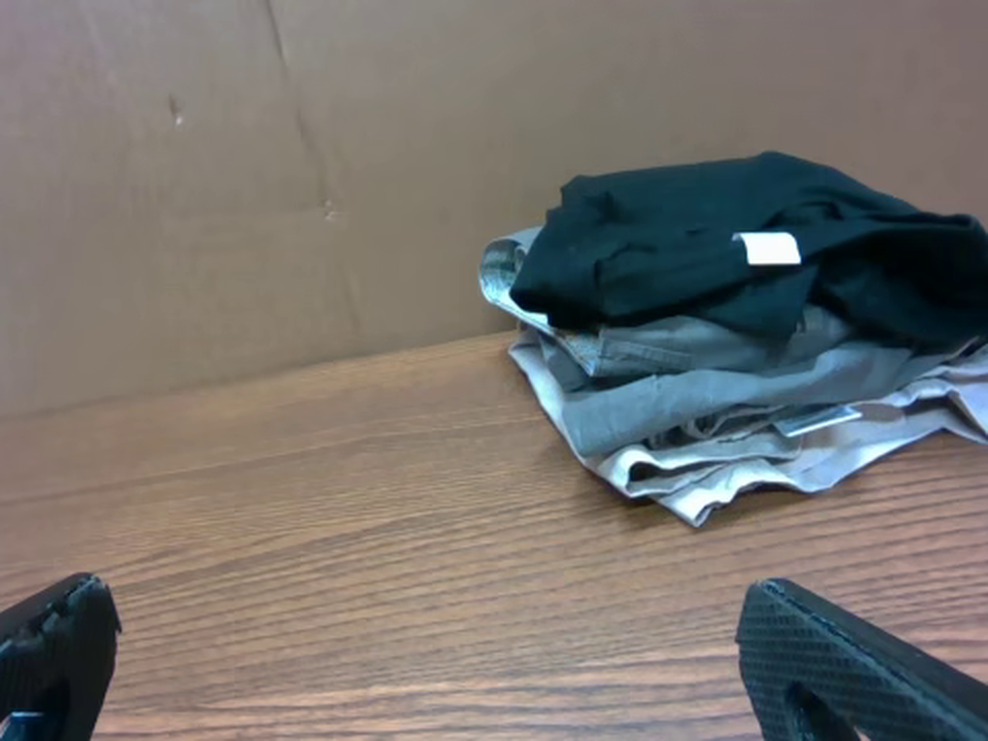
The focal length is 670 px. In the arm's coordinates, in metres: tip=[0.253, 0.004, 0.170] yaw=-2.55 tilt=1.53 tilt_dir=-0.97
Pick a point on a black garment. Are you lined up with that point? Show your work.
Black garment: pixel (634, 260)
Spot straight below the gripper: below the picture
Gap right in the picture ≈ 0.103 m
Gap up in the picture ≈ 0.286 m
Picture right, in the arm's axes = (cos(yaw), sin(yaw)) = (cos(-2.55), sin(-2.55)) = (-0.830, -0.558)
Picture up, in the arm's axes = (-sin(yaw), cos(yaw)) = (0.558, -0.830)
Move = gap right × picture right + gap up × picture up = 0.103 × (-0.830, -0.558) + 0.286 × (0.558, -0.830) = (0.074, -0.295) m
Goal = tip + move = (0.253, 0.004) + (0.074, -0.295) = (0.327, -0.291) m
Distance to move = √(0.074² + (-0.295)²) = 0.304 m
Lined up (within 0.02 m)? 0.304 ≥ 0.02, so no
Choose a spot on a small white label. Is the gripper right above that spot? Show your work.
Small white label: pixel (772, 245)
Spot straight below the gripper: below the picture
Gap right in the picture ≈ 0.175 m
Gap up in the picture ≈ 0.280 m
Picture right, in the arm's axes = (cos(yaw), sin(yaw)) = (cos(-2.55), sin(-2.55)) = (-0.830, -0.558)
Picture up, in the arm's axes = (-sin(yaw), cos(yaw)) = (0.558, -0.830)
Move = gap right × picture right + gap up × picture up = 0.175 × (-0.830, -0.558) + 0.280 × (0.558, -0.830) = (0.011, -0.330) m
Goal = tip + move = (0.253, 0.004) + (0.011, -0.330) = (0.264, -0.326) m
Distance to move = √(0.011² + (-0.330)²) = 0.330 m
Lined up (within 0.02 m)? 0.330 ≥ 0.02, so no
